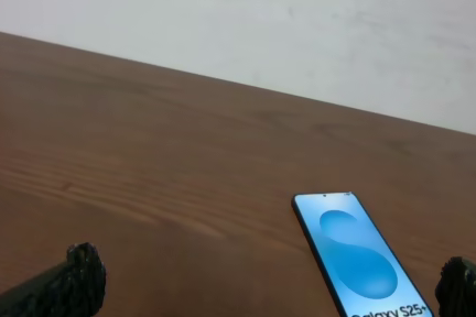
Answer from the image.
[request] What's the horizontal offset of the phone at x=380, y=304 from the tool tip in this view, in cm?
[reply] 8.6 centimetres right
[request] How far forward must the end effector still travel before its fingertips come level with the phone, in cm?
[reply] 12.8 centimetres
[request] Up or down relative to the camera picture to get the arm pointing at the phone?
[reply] down
